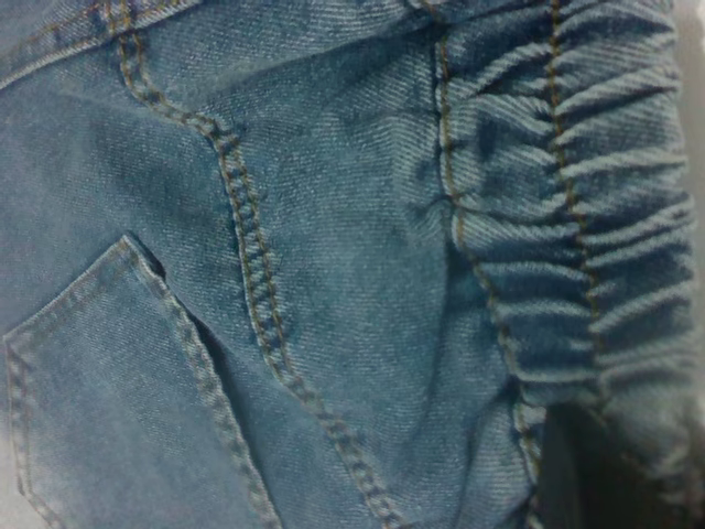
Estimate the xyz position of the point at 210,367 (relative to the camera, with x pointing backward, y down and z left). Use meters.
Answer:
(-0.187, 0.027, 0.038)

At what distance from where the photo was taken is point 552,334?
122mm

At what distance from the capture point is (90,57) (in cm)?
17.3

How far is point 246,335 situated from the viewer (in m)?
0.16

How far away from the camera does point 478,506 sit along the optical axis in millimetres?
141

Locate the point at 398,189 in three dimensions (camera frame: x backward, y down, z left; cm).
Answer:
(-13.4, -1.6, -1.0)

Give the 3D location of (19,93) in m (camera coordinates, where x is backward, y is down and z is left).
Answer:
(-0.197, -0.052, 0.095)

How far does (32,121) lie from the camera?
200 mm

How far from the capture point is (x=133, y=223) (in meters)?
0.19

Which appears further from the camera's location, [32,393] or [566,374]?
[32,393]

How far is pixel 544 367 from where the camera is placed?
12.4 centimetres

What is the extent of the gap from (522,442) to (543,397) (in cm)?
1.1

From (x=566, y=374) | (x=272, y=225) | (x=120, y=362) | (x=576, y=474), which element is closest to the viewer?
(x=576, y=474)

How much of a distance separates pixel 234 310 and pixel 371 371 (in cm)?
4.2

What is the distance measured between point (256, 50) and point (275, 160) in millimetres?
24

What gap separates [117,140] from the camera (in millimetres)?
186

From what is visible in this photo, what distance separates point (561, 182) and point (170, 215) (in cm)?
10.6

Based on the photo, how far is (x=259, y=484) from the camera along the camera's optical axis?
187 millimetres

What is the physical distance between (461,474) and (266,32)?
4.02 inches

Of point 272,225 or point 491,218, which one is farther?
point 272,225

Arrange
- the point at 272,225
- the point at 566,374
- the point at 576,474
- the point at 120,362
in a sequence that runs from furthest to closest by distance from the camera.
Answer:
the point at 120,362
the point at 272,225
the point at 566,374
the point at 576,474

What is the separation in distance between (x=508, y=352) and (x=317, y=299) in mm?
45
